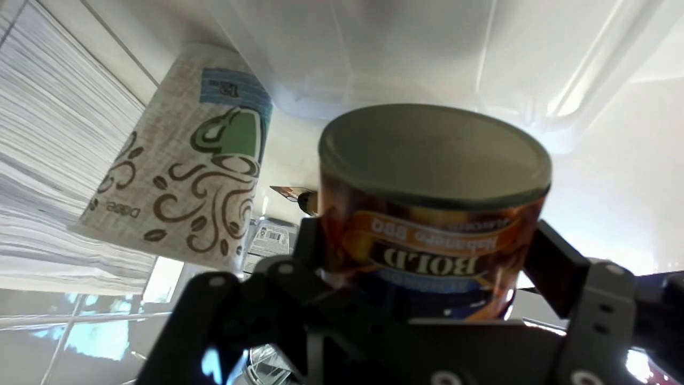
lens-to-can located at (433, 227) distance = 10.5 cm
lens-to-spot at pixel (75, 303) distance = 44.1 cm
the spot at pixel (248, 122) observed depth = 21.0 cm
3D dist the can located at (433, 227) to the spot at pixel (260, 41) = 13.7 cm
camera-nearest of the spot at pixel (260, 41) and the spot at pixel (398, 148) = the spot at pixel (398, 148)
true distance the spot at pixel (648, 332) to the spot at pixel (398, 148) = 9.0 cm
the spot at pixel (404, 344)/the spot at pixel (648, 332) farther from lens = the spot at pixel (648, 332)
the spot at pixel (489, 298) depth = 12.1 cm
